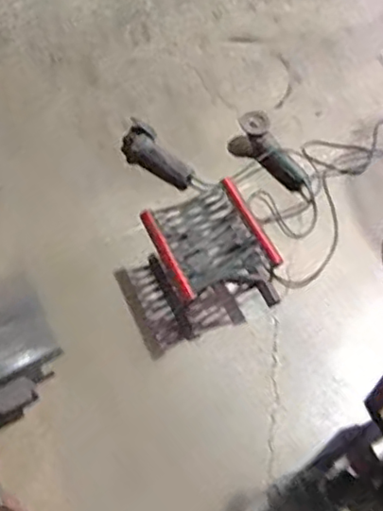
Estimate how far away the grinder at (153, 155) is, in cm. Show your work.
Edges: (123, 137), (195, 176)
Real span ≈ 26.4 cm
Apparent span = √((195 − 123)² + (176 − 137)²) = 82 px
Focal length ≈ 610 px
Depth = focal length × real span / apparent span = 610 × 26.4 / 82 = 196.4 cm
